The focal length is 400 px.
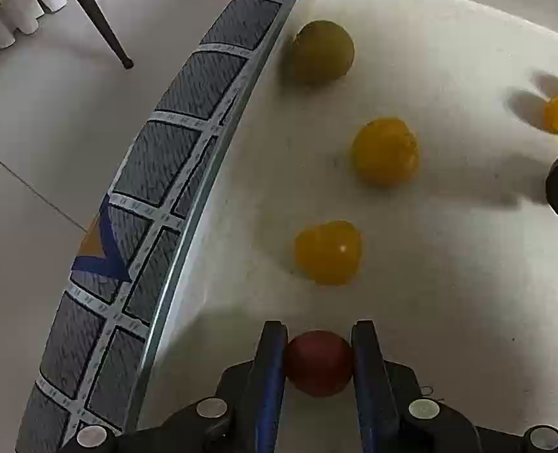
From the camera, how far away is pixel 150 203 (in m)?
0.157

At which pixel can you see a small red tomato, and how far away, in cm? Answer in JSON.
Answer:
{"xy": [320, 364], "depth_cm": 10.9}

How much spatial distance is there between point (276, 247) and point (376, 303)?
40 mm

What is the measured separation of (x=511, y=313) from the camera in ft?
0.405

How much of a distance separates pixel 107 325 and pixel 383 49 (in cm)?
16.8

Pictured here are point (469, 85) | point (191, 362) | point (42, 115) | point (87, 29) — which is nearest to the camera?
point (191, 362)

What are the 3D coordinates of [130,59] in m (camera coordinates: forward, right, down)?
(0.895, -0.385, -0.419)

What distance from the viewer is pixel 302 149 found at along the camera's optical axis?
6.01 inches

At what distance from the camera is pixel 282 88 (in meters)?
0.155

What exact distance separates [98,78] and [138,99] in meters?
0.170

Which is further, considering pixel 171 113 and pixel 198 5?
pixel 198 5

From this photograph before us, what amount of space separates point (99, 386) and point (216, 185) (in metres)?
0.091

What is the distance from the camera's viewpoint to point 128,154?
0.173m

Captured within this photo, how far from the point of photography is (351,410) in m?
0.120

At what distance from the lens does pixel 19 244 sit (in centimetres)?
79.5

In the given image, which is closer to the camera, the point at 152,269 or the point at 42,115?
the point at 152,269

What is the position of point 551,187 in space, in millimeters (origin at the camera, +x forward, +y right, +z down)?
(120, 99, -15)

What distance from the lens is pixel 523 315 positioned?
0.403 ft
